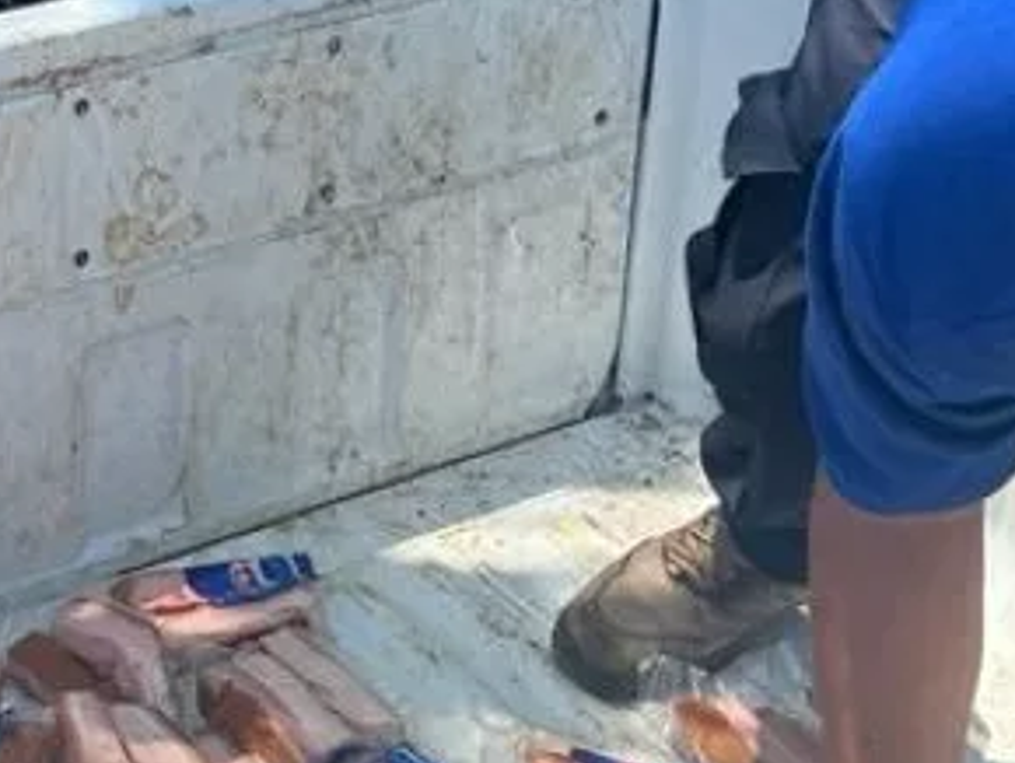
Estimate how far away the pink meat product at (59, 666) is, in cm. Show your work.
Edges: (18, 638), (94, 695)
True size ≈ 10.3 cm
Size in the image = √((94 - 18)² + (695 - 638)²) = 95 px
Focal length ≈ 2740 px
Distance from the camera = focal length · true size / size in the image = 2740 · 10.3 / 95 = 297.1 cm
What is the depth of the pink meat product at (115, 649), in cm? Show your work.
Edges: (58, 610), (178, 709)
True size ≈ 17.0 cm
Size in the image = √((178 - 58)² + (709 - 610)²) = 156 px
Distance from the camera = focal length · true size / size in the image = 2740 · 17.0 / 156 = 298.6 cm
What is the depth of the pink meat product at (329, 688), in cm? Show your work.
Edges: (273, 631), (398, 736)
True size ≈ 17.6 cm
Size in the image = √((398 - 273)² + (736 - 631)²) = 163 px
Distance from the camera = focal length · true size / size in the image = 2740 · 17.6 / 163 = 295.9 cm
